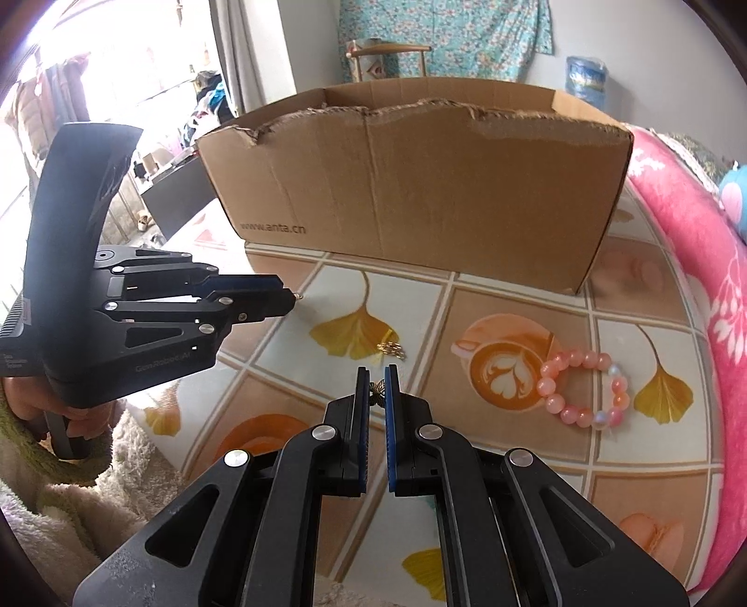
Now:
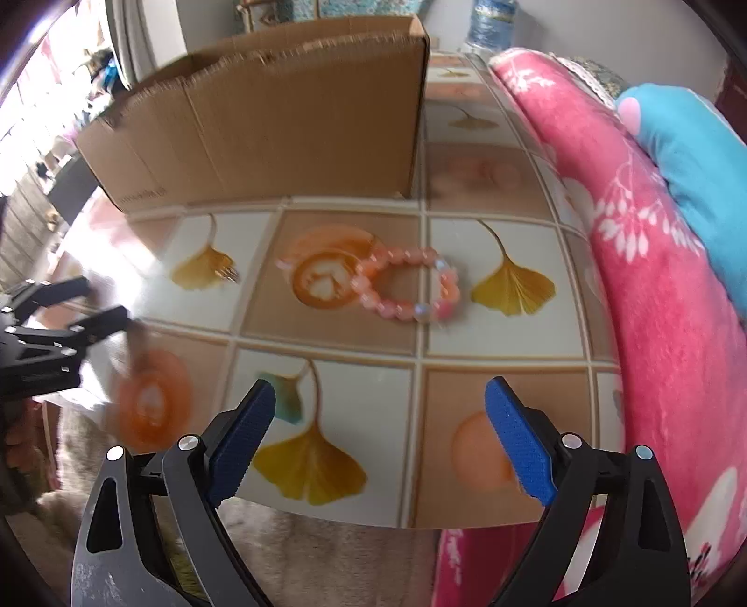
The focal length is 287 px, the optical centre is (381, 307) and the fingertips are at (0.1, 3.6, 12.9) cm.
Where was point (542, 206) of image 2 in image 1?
[681, 310]
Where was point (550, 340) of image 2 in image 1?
[686, 445]
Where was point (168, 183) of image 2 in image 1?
[311, 223]
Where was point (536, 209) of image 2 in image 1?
[678, 313]
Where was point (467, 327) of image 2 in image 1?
[630, 434]
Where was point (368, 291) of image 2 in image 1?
[554, 395]
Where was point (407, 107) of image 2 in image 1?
[604, 203]
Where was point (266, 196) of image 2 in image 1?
[431, 266]
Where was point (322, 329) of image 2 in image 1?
[503, 427]
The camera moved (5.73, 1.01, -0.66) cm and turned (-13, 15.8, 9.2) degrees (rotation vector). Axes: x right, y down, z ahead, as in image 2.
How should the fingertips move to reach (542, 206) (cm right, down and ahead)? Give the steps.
In image 1: (681, 310)
Lens distortion: too large to triangulate
Estimated depth ≈ 17.5 cm
Right of the camera ≈ 11.6 cm
Down from the camera ≈ -7.3 cm
From the fingertips = (right, down, depth) - fingertips = (11.6, -7.3, 17.5) - (0.1, 3.6, 12.9) = (11.5, -10.9, 4.6) cm
Between the fingers? no
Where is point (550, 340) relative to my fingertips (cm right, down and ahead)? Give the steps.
In image 1: (686, 445)
Lens distortion: too large to triangulate
Estimated depth ≈ 13.1 cm
Right of the camera ≈ 8.8 cm
Down from the camera ≈ 1.7 cm
From the fingertips = (right, down, depth) - fingertips = (8.8, 1.7, 13.1) - (0.1, 3.6, 12.9) = (8.7, -1.9, 0.2) cm
Between the fingers? no
